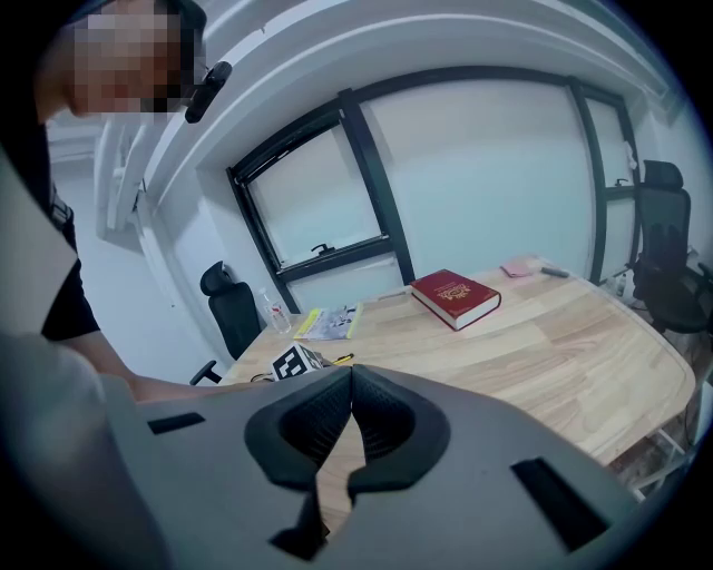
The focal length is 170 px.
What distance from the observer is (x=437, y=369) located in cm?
32.7

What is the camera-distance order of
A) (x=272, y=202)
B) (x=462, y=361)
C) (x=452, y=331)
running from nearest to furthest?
(x=462, y=361) → (x=452, y=331) → (x=272, y=202)

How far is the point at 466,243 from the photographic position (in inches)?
35.02

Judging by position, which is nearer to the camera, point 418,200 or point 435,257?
point 418,200

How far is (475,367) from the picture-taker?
0.29 meters

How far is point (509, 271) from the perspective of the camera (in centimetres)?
50.1

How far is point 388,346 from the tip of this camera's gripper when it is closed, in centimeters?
37.9

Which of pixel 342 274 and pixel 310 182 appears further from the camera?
pixel 342 274

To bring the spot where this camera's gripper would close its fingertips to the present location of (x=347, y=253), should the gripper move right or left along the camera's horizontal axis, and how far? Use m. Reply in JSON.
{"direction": "left", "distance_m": 0.044}

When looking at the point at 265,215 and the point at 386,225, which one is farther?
the point at 265,215

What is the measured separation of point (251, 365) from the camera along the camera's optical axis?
1.868 ft

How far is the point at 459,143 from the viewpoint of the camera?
681 millimetres

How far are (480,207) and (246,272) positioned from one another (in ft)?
4.85

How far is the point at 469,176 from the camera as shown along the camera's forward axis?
74.2 centimetres

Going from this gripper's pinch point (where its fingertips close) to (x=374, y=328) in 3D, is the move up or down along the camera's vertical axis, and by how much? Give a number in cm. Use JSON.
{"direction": "down", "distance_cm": 10.6}

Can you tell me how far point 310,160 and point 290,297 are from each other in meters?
0.98

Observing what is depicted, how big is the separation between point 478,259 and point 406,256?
481mm

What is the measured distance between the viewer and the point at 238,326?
0.92 m

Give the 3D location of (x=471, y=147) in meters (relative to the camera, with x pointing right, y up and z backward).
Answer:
(0.646, 0.742, -0.673)

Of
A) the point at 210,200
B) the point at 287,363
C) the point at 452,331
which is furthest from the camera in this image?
the point at 210,200

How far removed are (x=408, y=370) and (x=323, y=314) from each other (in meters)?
0.46

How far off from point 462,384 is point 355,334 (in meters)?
0.35

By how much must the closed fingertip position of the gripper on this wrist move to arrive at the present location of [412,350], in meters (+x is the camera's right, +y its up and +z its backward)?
(0.156, -0.126, -0.299)

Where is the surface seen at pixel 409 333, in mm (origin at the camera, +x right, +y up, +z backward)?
(157, -152, -464)

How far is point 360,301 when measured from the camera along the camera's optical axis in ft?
2.37

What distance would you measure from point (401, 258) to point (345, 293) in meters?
0.48

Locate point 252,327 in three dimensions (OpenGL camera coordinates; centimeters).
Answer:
(-60.6, -27.6, -88.4)
